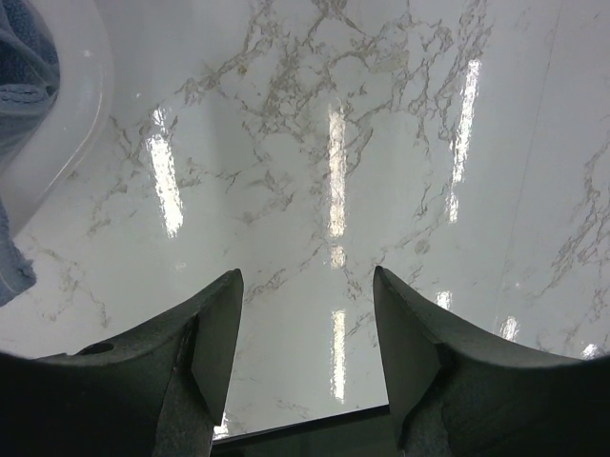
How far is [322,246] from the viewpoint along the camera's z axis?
0.877 ft

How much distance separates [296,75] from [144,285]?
16.8cm

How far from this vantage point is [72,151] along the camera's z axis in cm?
11.3

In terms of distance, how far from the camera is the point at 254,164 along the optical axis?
0.23 m

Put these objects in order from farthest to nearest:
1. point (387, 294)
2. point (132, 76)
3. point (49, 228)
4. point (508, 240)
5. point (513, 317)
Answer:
point (513, 317), point (508, 240), point (49, 228), point (132, 76), point (387, 294)

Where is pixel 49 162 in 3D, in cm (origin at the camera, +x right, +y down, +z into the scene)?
(-7.9, -2.1, 11.2)

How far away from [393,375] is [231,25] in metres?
0.19

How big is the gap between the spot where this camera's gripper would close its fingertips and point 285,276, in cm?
12.4

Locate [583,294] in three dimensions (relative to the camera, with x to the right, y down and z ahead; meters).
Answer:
(0.259, 0.061, 0.350)

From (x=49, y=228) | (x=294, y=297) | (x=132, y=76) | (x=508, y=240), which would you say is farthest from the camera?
(x=508, y=240)

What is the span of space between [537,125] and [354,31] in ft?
0.49

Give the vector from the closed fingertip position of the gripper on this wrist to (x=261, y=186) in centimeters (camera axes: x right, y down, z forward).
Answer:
(-3.0, -4.7, 9.0)

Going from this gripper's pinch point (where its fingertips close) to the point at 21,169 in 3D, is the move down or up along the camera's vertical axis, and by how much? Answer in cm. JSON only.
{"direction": "up", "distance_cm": 3.7}

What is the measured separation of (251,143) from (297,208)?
0.175 ft

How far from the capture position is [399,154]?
250 mm

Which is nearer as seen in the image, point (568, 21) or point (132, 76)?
point (132, 76)

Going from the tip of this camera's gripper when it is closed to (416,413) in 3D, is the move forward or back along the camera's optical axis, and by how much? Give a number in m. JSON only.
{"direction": "back", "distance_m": 0.060}

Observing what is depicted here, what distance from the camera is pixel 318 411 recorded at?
33.9 cm

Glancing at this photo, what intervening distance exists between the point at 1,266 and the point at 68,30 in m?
0.07

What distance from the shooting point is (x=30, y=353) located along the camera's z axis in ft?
0.83

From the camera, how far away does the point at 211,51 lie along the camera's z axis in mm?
202

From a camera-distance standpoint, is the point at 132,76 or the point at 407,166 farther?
the point at 407,166

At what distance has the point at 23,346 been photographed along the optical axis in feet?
0.82

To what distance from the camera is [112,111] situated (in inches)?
8.03

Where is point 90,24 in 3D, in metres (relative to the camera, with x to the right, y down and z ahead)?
(-0.062, -0.058, 0.104)

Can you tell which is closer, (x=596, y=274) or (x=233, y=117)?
(x=233, y=117)

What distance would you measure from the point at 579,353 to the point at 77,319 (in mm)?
466
